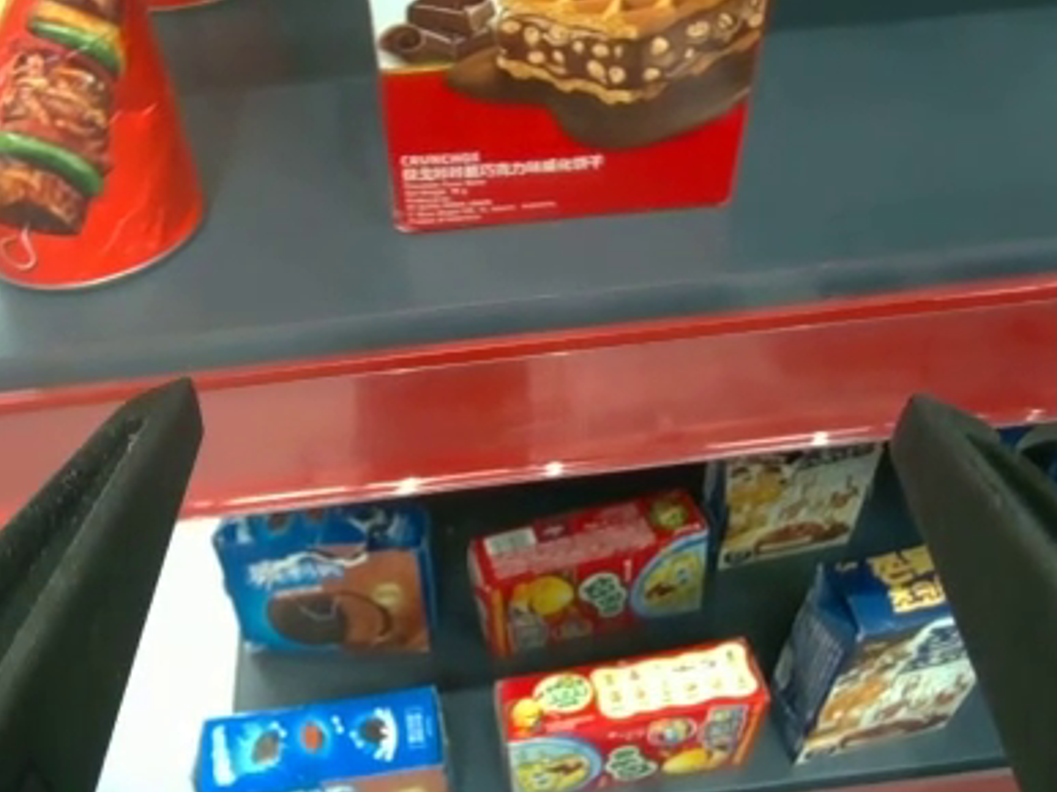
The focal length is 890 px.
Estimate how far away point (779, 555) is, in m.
0.632
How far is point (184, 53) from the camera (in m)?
0.346
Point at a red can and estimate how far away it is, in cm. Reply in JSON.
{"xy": [12, 53], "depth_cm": 20.9}
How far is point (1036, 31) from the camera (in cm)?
31.6
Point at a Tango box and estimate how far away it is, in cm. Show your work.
Position in the image: (564, 72)
Edge pixels: (383, 98), (747, 98)
Size in the image = 747 − 383 = 364 px
Real size ≈ 9.5 cm
Distance from the camera = focal length × real size / size in the image = 890 × 9.5 / 364 = 23.2 cm
